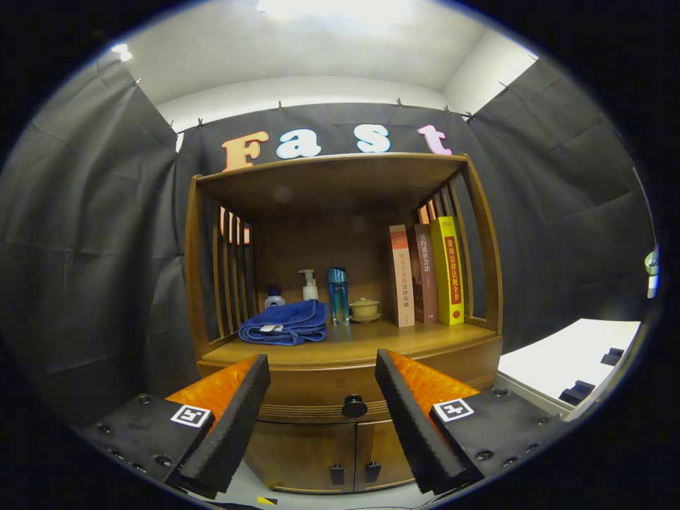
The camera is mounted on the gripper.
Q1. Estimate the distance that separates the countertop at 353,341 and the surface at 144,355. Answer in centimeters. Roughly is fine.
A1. Estimated: 90 cm.

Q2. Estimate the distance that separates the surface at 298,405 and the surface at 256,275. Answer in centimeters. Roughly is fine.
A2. Estimated: 52 cm.

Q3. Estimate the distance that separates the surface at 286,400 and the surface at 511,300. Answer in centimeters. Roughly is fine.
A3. Estimated: 125 cm.

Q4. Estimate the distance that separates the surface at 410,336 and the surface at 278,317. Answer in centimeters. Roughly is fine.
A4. Estimated: 30 cm.

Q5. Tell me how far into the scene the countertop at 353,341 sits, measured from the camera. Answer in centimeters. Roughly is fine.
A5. About 46 cm.

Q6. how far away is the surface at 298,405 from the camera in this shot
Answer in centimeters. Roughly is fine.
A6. Estimated at 32 cm.

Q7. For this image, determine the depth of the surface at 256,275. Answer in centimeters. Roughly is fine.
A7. That's 74 cm.

